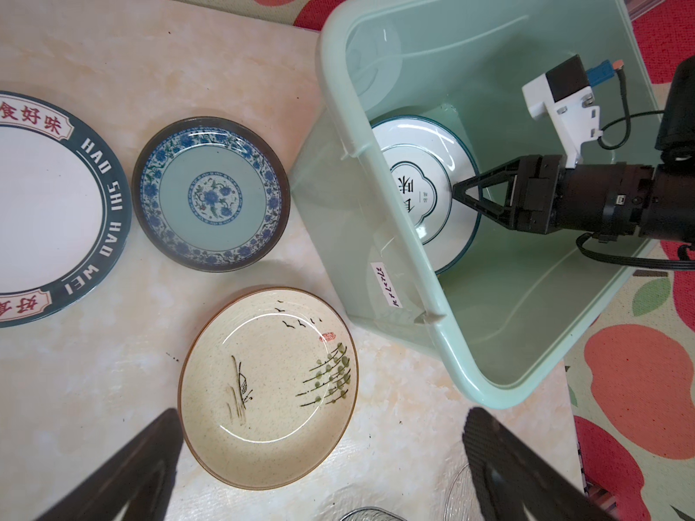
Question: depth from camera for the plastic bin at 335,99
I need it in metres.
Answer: 0.158 metres

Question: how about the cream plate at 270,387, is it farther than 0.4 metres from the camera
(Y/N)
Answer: N

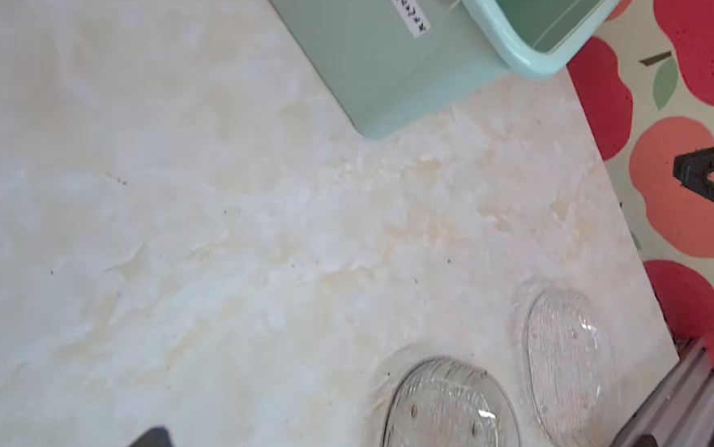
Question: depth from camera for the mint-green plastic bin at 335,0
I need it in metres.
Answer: 0.409 metres

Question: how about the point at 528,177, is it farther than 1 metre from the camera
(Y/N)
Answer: N

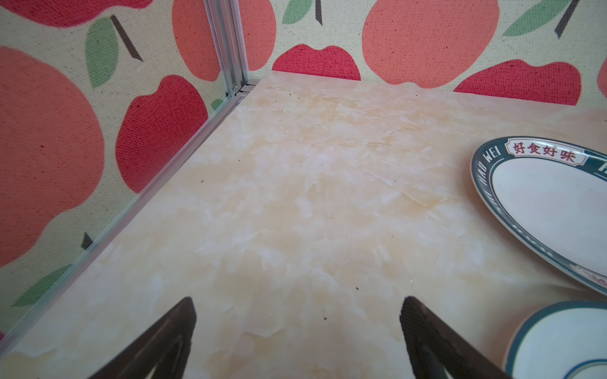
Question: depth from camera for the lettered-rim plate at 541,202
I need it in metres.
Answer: 0.204 metres

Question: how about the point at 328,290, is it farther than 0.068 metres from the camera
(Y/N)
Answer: Y

